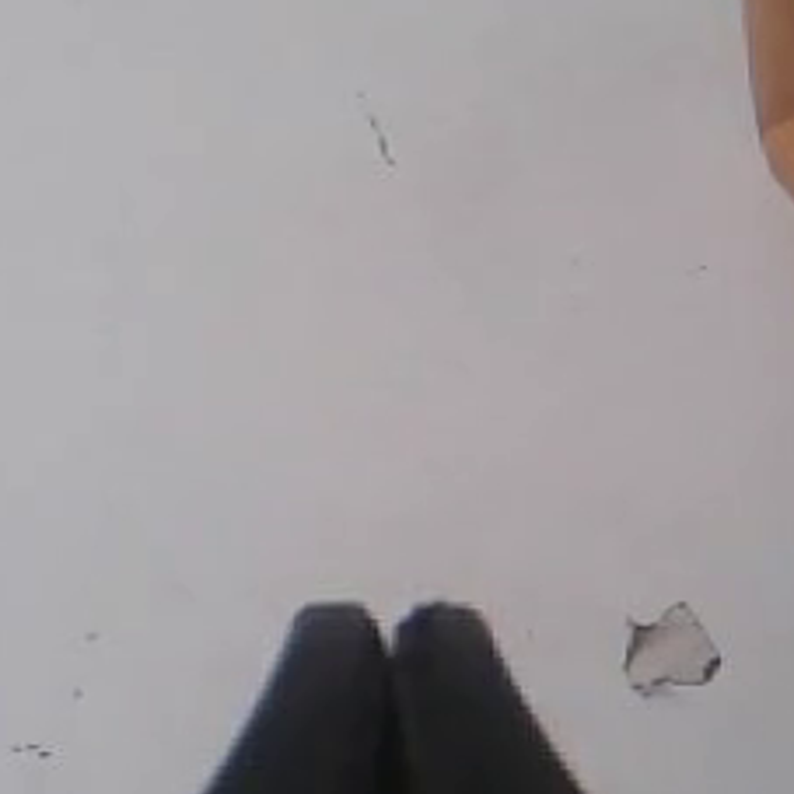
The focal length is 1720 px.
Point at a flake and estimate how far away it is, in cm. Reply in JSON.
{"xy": [669, 648], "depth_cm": 38.4}
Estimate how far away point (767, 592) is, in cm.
39.2
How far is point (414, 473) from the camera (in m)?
0.438
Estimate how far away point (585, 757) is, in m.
0.367
